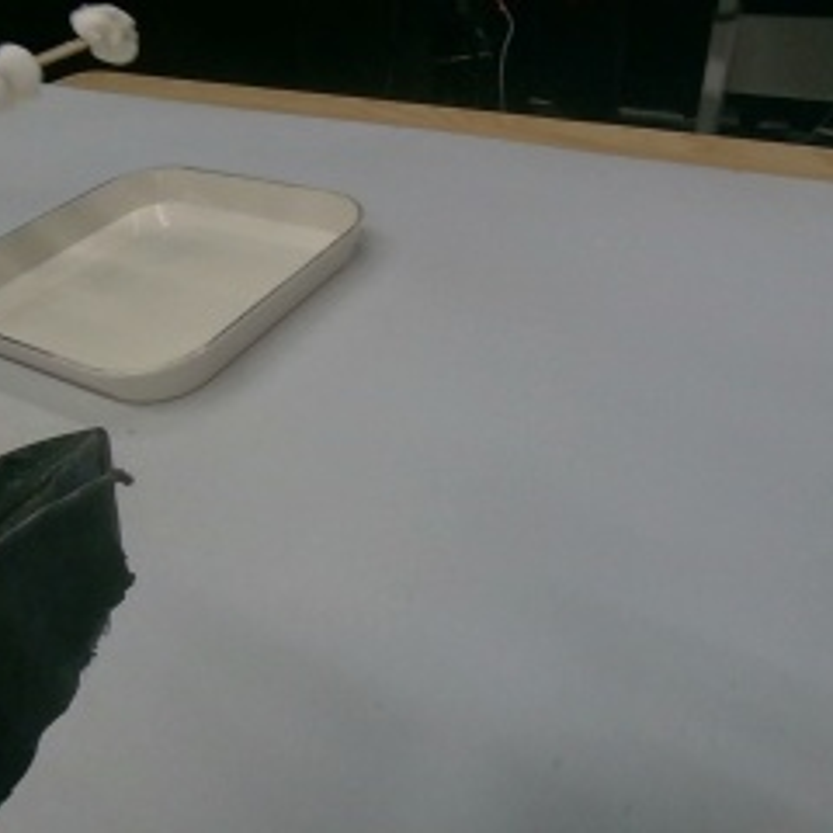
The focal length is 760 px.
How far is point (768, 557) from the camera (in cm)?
19.8
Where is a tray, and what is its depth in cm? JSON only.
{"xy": [126, 293], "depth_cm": 32.9}
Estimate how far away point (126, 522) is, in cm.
22.6
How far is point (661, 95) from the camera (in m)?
1.659
